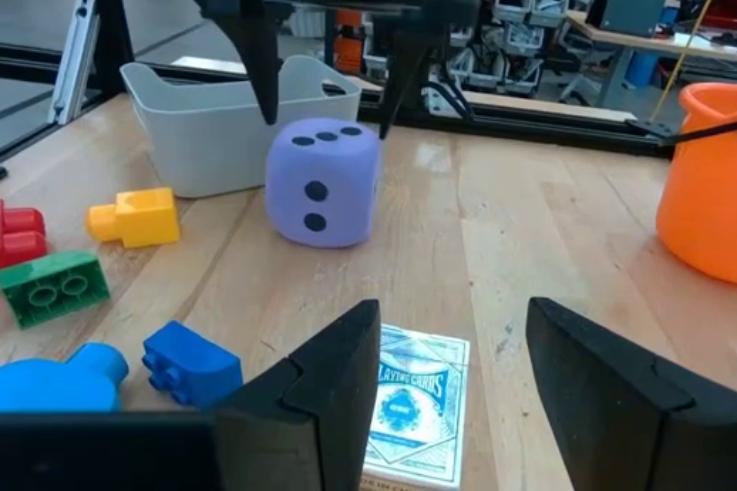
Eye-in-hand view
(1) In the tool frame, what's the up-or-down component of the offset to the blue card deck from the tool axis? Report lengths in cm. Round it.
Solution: Down: 11 centimetres
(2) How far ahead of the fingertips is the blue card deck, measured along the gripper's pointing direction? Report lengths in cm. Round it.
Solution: Approx. 10 centimetres
